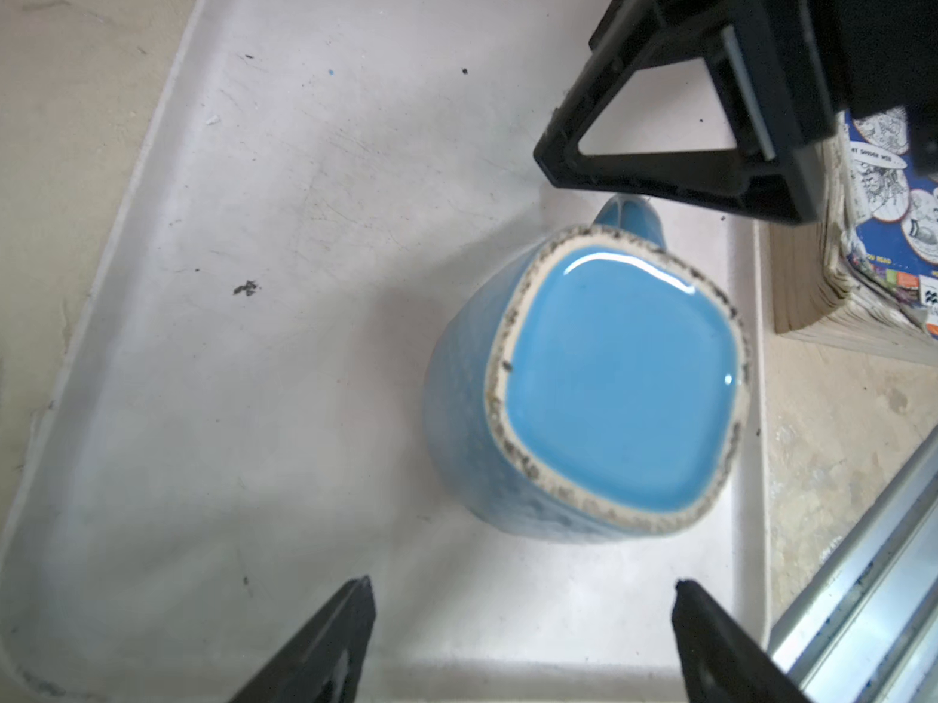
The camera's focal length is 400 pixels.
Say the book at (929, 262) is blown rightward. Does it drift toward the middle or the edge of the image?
the edge

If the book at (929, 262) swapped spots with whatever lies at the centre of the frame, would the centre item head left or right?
right

